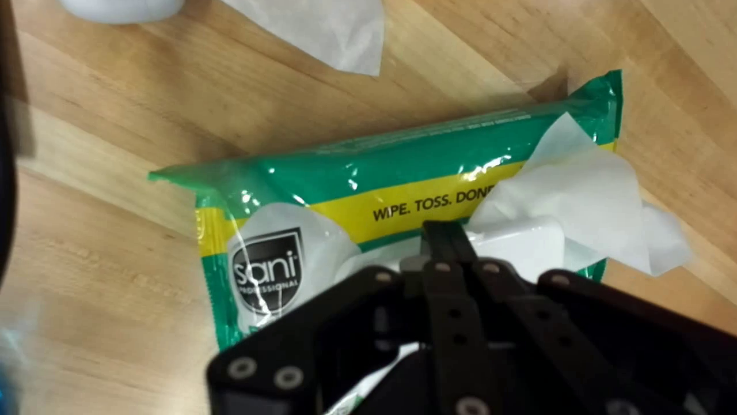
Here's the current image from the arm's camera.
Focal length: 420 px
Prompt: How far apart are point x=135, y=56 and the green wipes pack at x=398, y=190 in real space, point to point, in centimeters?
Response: 12.9 cm

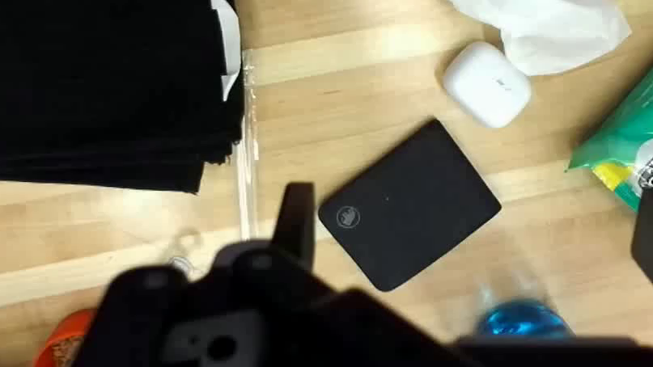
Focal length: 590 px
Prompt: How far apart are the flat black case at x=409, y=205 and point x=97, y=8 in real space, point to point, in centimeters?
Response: 25.9 cm

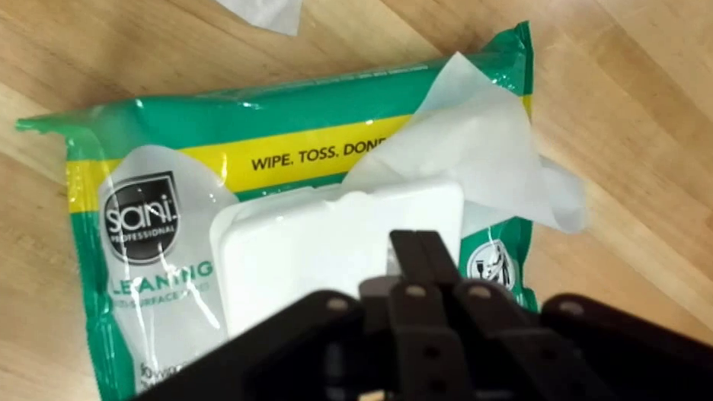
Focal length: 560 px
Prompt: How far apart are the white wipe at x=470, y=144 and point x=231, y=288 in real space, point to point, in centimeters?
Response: 11.1 cm

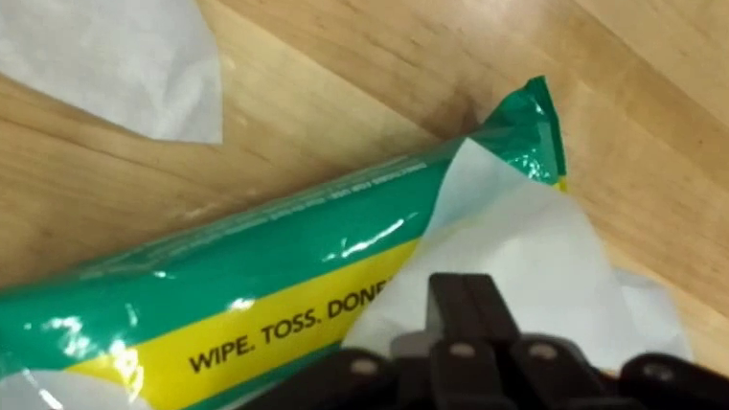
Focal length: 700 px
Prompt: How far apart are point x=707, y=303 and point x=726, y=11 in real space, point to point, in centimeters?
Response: 13.5 cm

